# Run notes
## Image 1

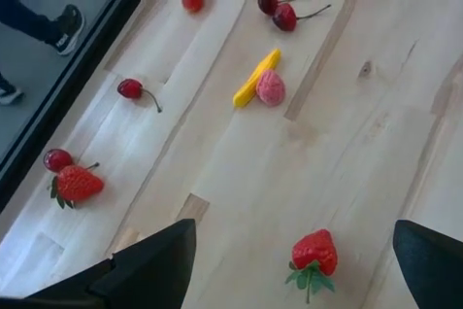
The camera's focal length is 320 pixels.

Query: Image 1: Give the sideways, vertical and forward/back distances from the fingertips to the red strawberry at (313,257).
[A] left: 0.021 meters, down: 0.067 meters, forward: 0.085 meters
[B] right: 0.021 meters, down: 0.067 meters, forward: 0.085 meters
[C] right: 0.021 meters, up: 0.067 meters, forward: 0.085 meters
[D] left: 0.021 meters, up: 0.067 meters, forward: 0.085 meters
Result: [B]
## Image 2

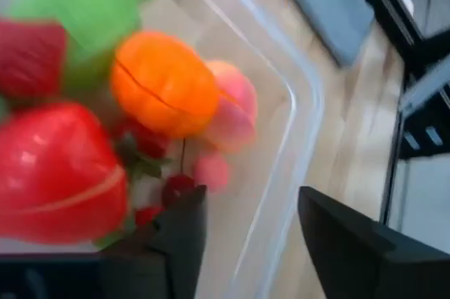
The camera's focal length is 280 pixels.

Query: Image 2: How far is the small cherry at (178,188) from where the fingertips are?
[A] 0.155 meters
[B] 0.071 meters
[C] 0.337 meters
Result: [B]
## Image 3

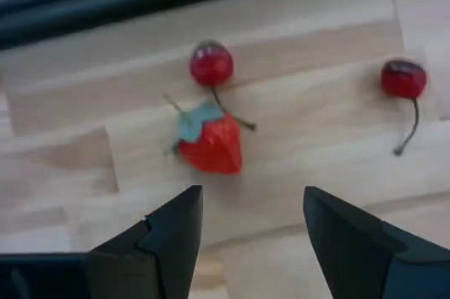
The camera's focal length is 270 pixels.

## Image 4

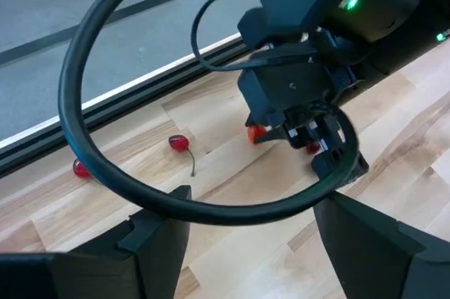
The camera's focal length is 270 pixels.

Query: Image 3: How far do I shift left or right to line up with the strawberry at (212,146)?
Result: Left: 0.018 meters
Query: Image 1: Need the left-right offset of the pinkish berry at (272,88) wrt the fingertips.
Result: Left: 0.007 meters
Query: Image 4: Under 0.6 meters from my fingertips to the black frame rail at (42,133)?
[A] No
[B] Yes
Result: [B]
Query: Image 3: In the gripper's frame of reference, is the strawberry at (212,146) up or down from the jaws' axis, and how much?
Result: Up: 0.013 meters
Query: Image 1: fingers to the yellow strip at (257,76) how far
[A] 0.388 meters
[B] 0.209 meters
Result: [B]
